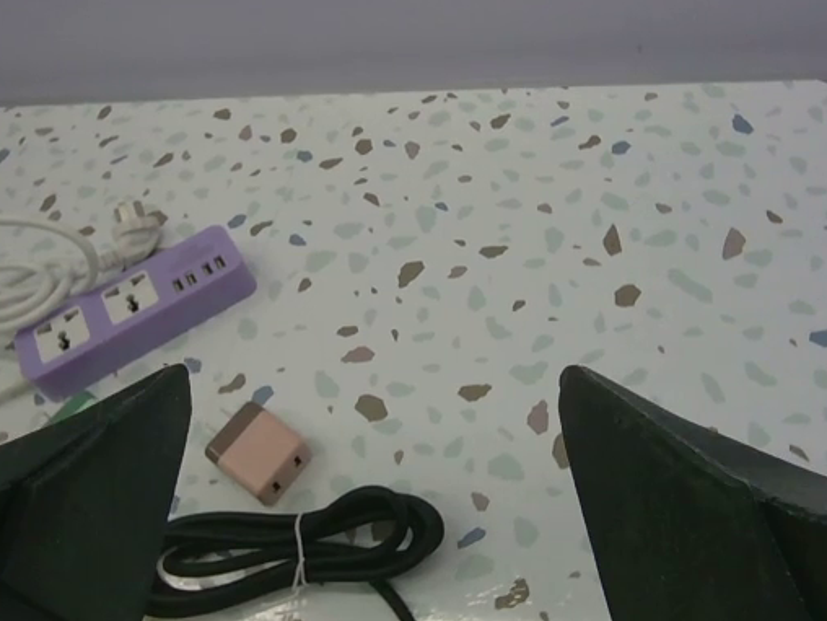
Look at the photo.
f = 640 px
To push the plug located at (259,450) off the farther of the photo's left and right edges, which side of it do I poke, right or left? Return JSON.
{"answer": "left"}

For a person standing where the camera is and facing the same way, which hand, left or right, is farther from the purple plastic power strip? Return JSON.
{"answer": "right"}

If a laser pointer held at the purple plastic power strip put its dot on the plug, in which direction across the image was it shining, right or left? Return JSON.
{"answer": "right"}

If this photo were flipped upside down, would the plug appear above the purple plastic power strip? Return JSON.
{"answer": "yes"}

